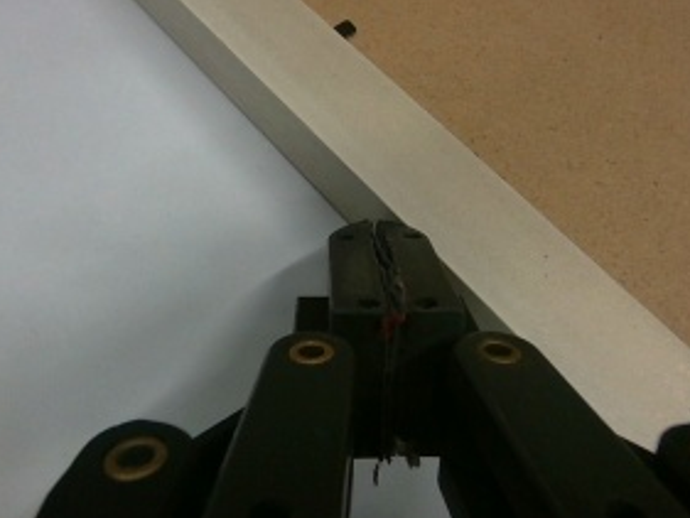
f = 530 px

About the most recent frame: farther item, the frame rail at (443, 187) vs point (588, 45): Point (588, 45).
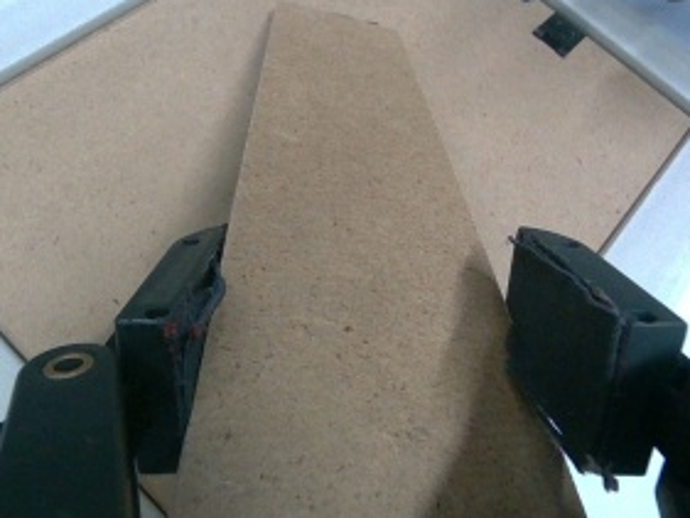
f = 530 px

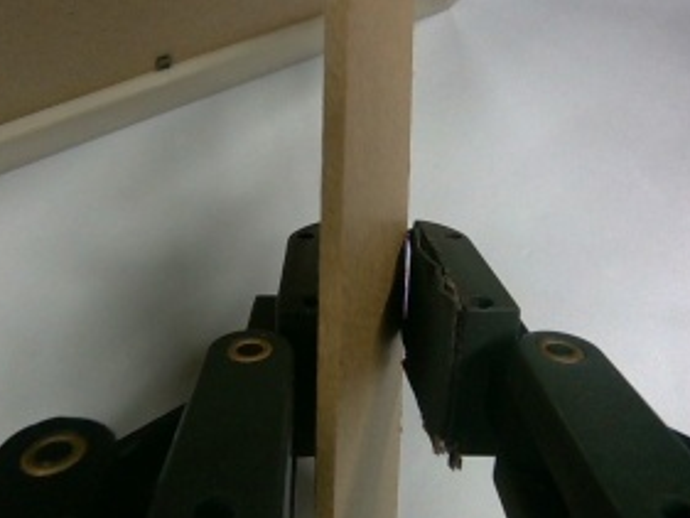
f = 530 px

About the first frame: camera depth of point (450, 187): 11.2 cm.
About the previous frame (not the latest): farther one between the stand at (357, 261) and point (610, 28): Point (610, 28).
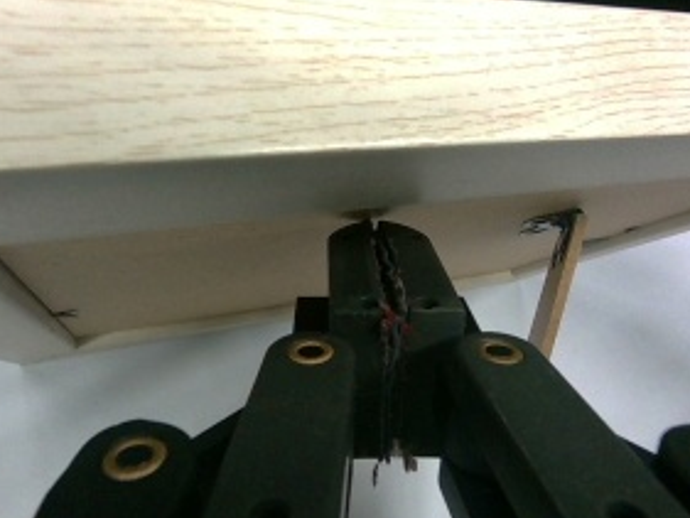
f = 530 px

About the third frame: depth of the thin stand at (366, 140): 7.5 cm.
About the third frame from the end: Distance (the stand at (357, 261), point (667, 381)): 5.0 cm.
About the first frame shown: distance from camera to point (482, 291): 9.2 cm.
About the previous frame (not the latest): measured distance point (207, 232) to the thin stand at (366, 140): 9.8 cm.
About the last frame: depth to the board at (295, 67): 7.0 cm.
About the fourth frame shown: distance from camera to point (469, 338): 7.6 cm.
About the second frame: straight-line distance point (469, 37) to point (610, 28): 6.2 cm.
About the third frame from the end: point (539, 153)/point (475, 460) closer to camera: Point (475, 460).
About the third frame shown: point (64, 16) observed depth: 13.0 cm.
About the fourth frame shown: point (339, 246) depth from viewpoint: 10.2 cm.
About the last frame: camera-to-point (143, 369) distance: 22.0 cm.
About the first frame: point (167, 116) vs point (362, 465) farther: Point (167, 116).
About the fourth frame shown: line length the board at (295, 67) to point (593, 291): 29.5 cm.
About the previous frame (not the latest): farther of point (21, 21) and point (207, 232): Point (207, 232).
